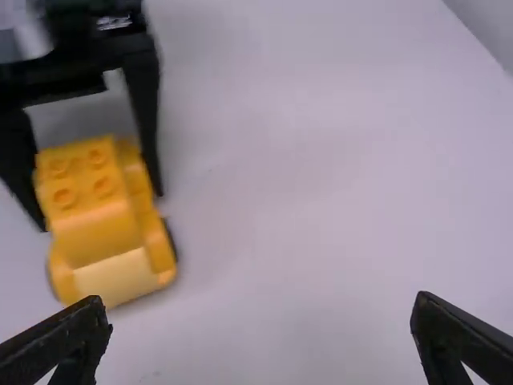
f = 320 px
> Range to the yellow block near 111,250?
A. 112.9 cm
B. 28.8 cm
C. 14.6 cm
D. 57.0 cm
C.
> Left or right of the gripper: the yellow block near 111,250?
A. right
B. left
B.
